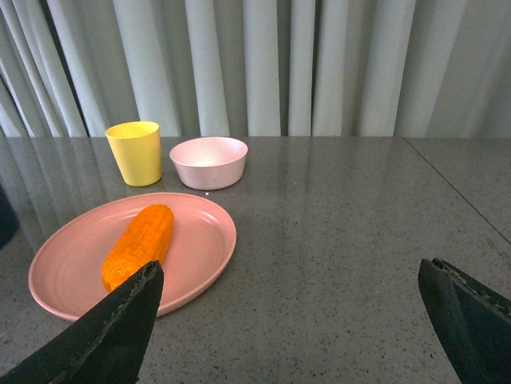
fingertips—the corn at pixel (140, 244) distance, in centimeters? -> Approximately 22.7 centimeters
Along the gripper's forward direction, how far do the fingertips have left to the plate at pixel (199, 233), in centimeters? -> Approximately 22.9 centimeters
In this wrist-cam shot, is the plate at pixel (199, 233) right of the fingers? True or false? -> False
